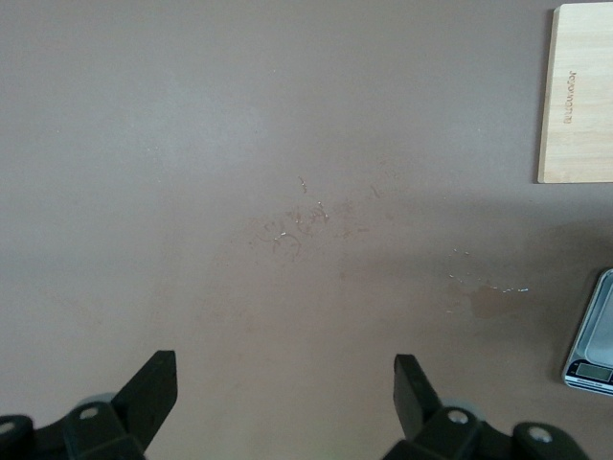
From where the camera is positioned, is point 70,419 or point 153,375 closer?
point 70,419

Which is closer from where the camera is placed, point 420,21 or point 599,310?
point 420,21

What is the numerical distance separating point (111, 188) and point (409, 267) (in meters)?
0.484

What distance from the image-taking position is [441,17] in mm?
519

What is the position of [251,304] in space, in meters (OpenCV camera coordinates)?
(-0.095, 0.114, 0.605)

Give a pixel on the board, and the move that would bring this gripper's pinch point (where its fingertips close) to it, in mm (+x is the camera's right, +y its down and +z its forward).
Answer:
[580,97], offset (394, -256, 356)

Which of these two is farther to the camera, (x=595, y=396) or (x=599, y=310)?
(x=595, y=396)

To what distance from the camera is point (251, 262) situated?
1.944ft

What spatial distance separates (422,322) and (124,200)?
20.21 inches

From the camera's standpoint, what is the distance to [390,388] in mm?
625

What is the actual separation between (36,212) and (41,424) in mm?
383

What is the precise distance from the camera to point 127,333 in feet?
2.041

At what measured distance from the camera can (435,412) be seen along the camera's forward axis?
0.112 metres

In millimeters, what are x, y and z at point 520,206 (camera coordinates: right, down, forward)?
(322, -42, 563)

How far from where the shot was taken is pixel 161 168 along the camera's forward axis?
1.868ft

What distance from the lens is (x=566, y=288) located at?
1.917ft

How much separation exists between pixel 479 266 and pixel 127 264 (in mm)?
562

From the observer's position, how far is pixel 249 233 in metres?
0.584
